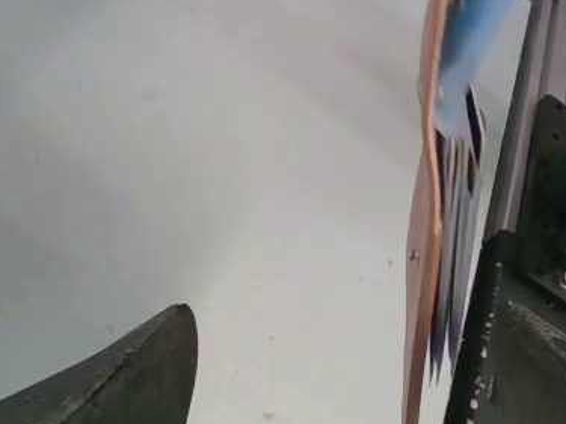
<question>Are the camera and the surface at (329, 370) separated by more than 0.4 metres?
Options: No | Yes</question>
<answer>No</answer>
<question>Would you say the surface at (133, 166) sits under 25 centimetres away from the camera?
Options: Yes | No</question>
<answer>No</answer>
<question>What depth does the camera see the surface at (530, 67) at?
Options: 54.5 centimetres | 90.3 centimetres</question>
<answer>54.5 centimetres</answer>
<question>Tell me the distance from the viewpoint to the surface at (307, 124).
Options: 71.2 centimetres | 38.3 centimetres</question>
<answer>38.3 centimetres</answer>
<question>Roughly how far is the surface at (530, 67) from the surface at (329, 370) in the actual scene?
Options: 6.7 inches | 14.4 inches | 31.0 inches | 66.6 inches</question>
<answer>14.4 inches</answer>
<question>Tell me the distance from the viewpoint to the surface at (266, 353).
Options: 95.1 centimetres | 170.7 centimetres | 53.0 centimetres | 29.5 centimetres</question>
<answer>29.5 centimetres</answer>
